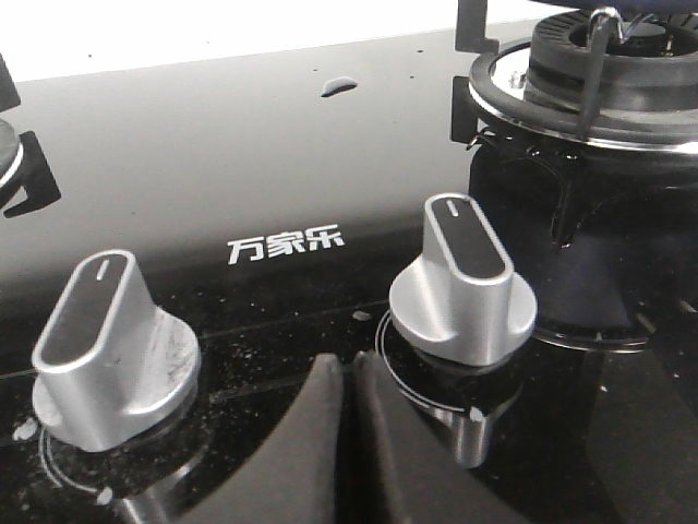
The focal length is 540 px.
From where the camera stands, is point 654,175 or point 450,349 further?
point 654,175

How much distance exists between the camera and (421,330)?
153 millimetres

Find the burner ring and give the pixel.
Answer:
[594, 76]

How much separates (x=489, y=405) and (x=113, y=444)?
0.100m

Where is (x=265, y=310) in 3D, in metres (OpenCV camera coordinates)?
(-0.030, 0.025, 0.193)

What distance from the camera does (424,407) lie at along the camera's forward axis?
0.154m

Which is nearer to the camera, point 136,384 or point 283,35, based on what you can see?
point 136,384

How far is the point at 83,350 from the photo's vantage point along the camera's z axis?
12.5 cm

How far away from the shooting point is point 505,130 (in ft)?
0.958

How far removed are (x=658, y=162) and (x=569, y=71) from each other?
0.209ft

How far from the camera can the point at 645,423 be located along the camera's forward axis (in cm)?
14.6

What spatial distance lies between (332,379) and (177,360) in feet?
0.225

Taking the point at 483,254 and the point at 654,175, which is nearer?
the point at 483,254

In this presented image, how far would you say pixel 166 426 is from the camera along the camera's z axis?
145 mm

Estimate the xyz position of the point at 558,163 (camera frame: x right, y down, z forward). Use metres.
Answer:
(0.100, -0.037, 0.257)

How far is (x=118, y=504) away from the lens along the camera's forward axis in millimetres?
137

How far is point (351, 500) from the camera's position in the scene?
9.9 centimetres

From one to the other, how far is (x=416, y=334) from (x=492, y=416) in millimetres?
31
